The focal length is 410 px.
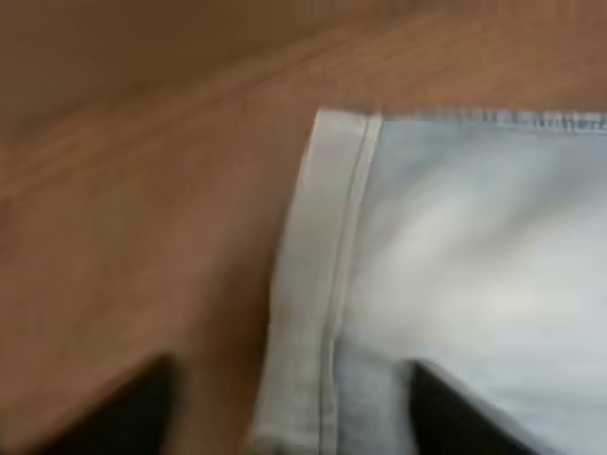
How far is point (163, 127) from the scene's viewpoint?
0.248 meters

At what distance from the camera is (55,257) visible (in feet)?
0.788

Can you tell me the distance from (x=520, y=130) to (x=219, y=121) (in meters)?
0.173

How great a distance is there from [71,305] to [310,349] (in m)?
0.141

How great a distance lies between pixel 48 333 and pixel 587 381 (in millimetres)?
294

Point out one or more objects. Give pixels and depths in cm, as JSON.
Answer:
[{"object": "cuff", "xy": [312, 253], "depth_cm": 23.0}]

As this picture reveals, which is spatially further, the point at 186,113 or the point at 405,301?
the point at 186,113

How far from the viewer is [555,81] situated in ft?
0.772

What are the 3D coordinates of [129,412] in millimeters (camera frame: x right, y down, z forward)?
(-31, 33, 71)

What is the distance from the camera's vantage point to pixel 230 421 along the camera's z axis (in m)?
0.218

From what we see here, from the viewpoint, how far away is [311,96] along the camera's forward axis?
0.244 m

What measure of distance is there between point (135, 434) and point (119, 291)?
0.574ft

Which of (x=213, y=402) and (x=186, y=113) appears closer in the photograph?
(x=213, y=402)

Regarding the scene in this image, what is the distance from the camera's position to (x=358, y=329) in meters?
0.222

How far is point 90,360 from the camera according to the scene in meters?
0.229

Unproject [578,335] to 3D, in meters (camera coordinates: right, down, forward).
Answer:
(0.142, 0.056, 0.213)

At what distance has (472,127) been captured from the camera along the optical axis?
0.235 m
